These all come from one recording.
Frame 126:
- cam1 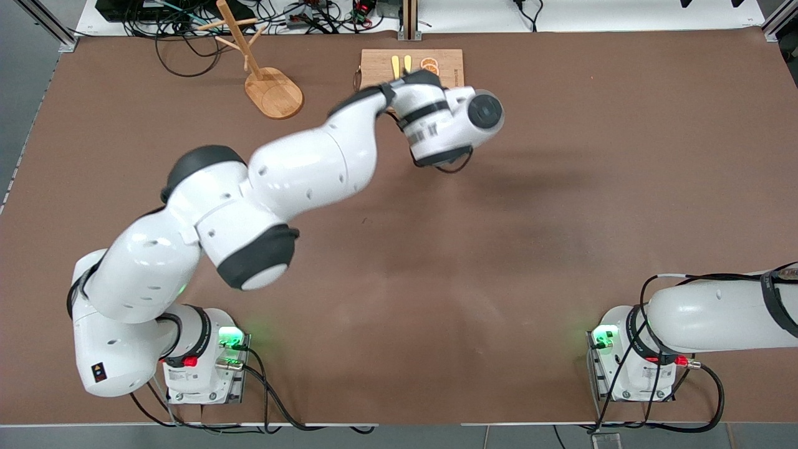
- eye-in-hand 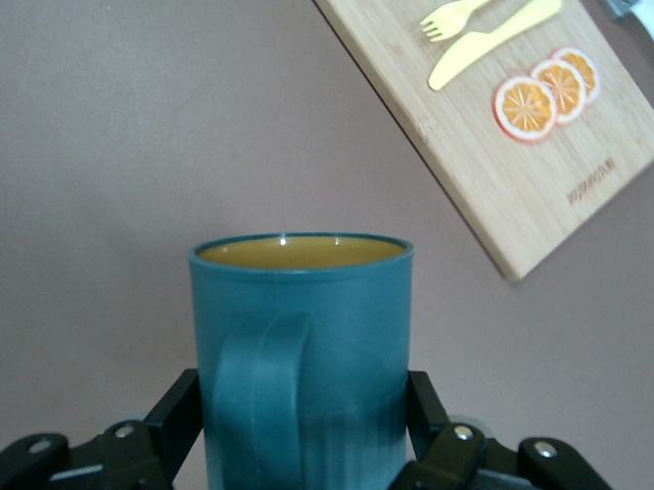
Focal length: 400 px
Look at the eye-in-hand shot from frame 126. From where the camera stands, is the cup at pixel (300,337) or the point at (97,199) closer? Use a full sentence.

Between the cup at pixel (300,337) and the point at (97,199), the one more in the foreground is the cup at pixel (300,337).

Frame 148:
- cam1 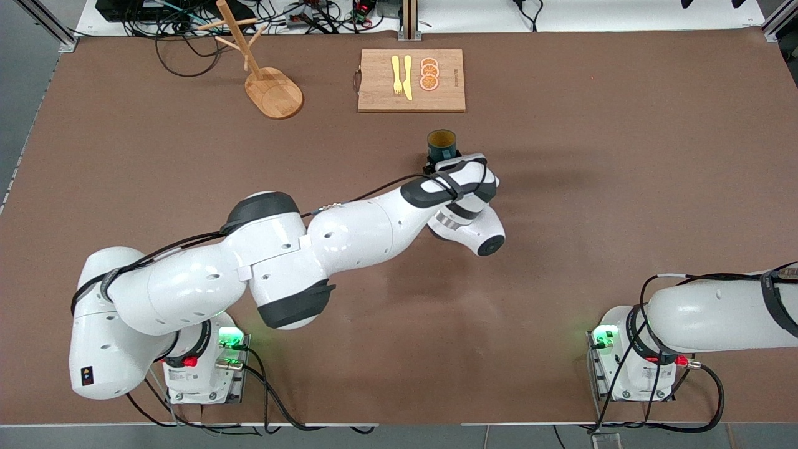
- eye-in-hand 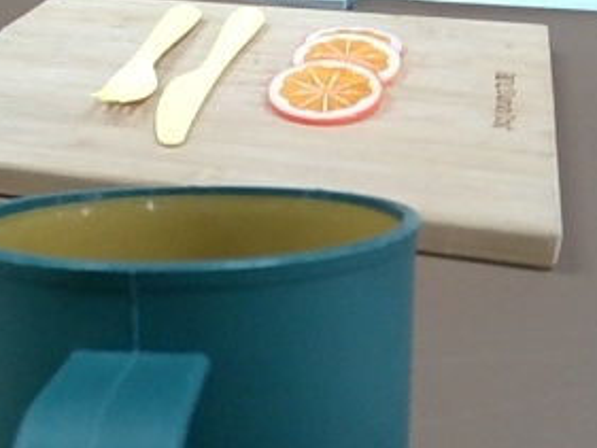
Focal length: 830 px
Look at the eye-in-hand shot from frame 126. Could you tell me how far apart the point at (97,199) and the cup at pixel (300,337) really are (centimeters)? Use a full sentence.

The vector from the point at (97,199) to the cup at pixel (300,337) has a length of 22.2 cm.

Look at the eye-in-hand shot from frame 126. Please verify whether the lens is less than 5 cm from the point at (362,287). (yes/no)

No

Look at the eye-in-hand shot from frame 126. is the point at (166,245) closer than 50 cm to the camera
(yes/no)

Yes

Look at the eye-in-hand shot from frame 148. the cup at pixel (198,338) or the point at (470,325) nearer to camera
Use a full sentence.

In the comparison between the cup at pixel (198,338) and the point at (470,325), the closer to the camera is the cup at pixel (198,338).

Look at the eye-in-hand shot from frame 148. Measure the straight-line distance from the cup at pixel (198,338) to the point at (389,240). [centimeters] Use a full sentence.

The real-world distance between the cup at pixel (198,338) and the point at (389,240) is approximately 3.2 cm.

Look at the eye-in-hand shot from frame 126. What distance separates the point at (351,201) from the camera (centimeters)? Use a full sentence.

The distance between the lens and the point at (351,201) is 30.4 cm.

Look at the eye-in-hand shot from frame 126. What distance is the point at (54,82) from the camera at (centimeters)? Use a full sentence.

Looking through the camera, the point at (54,82) is about 26.3 cm away.

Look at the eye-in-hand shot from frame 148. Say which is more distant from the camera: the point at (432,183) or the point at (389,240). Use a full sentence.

Looking at the point at (432,183) and the point at (389,240), the one further back is the point at (432,183).

